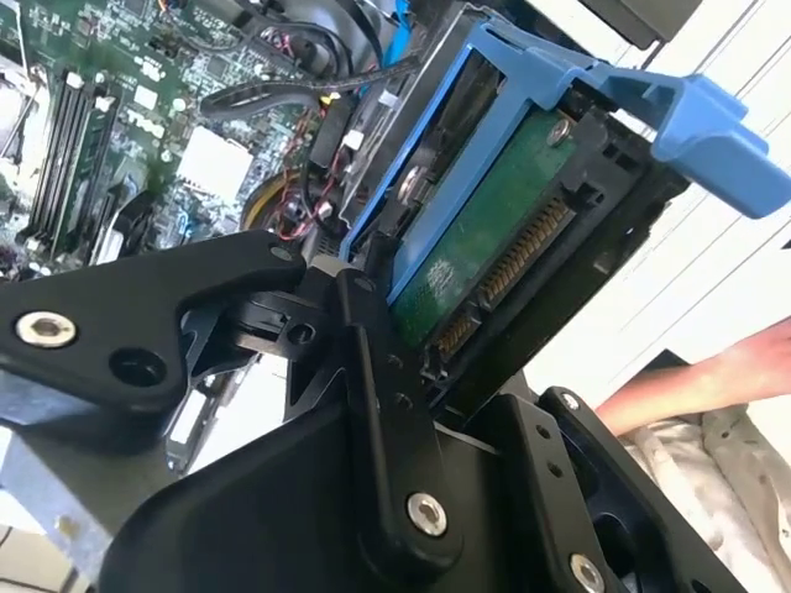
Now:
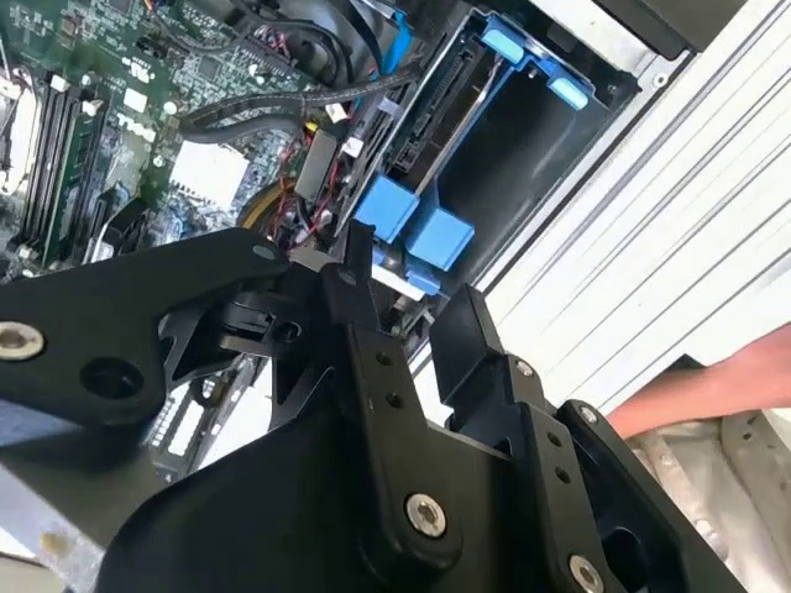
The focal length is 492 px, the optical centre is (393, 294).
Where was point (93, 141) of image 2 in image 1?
[104, 136]
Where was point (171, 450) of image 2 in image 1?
[173, 438]
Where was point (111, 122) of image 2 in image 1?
[122, 119]
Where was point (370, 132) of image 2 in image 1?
[370, 125]
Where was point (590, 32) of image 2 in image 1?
[571, 25]
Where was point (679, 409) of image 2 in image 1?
[664, 405]
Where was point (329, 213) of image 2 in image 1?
[330, 205]
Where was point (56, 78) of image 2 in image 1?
[71, 75]
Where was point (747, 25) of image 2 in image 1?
[714, 32]
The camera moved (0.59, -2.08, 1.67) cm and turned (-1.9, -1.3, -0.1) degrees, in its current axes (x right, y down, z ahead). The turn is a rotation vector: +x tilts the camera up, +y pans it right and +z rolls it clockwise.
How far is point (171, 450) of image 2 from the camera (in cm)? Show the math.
Match in image 1: (173, 438)
Lens distortion: small
With the camera's turn undone = (173, 438) rotated by (1.9, 1.3, 0.1) degrees = (188, 419)
Disparity in y = 419 − 450 = -31 px
Pixels from centre = 419 − 294 = 125 px
Depth = (focal length × move down − pixels from centre × move ahead) ÷ disparity = (492 × (-2.08) − 125 × 1.67) ÷ (-31) = (-1023.36 − 208.75) ÷ (-31) = -1232.11 ÷ (-31) = 39.7 cm
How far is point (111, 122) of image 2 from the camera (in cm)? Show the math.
Match in image 1: (122, 119)
Lens distortion: small
With the camera's turn undone = (122, 119) rotated by (1.9, 1.3, 0.1) degrees = (133, 102)
Disparity in x = 133 − 111 = 22 px
Pixels from centre = 133 − 393 = -260 px
Depth = (focal length × move right − pixels from centre × move ahead) ÷ disparity = (492 × 0.59 − (-260) × 1.67) ÷ 22 = (290.28 − (-434.2)) ÷ 22 = 724.48 ÷ 22 = 32.9 cm
